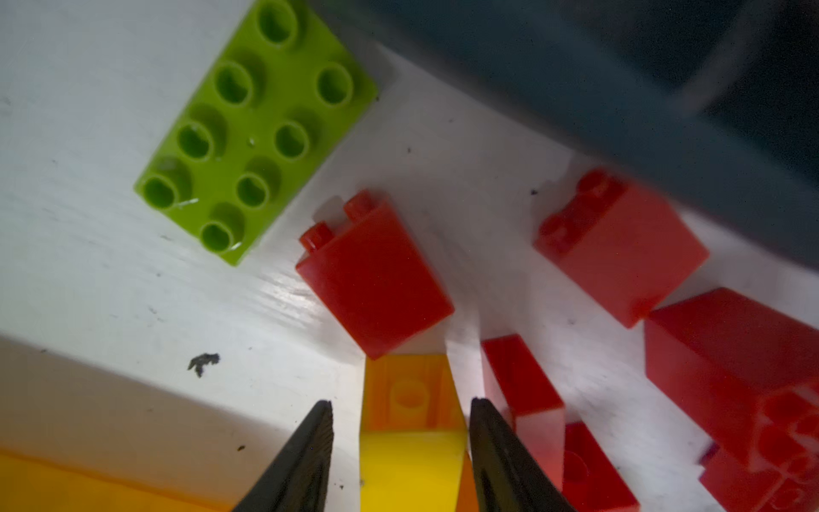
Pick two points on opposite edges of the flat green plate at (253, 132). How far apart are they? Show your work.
Physical size ≈ 6.2 cm
Edge pixels: (173, 221), (331, 32)
Size in pixels = √((331 − 173)² + (221 − 32)²) = 246 px
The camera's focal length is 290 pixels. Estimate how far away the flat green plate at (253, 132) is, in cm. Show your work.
Depth = focal length × physical size / size in pixels = 290 × 6.2 / 246 = 7.3 cm
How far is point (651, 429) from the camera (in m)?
0.134
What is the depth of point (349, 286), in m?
0.084
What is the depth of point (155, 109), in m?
0.078
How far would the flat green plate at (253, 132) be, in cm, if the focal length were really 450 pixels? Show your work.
Depth = focal length × physical size / size in pixels = 450 × 6.2 / 246 = 11.3 cm
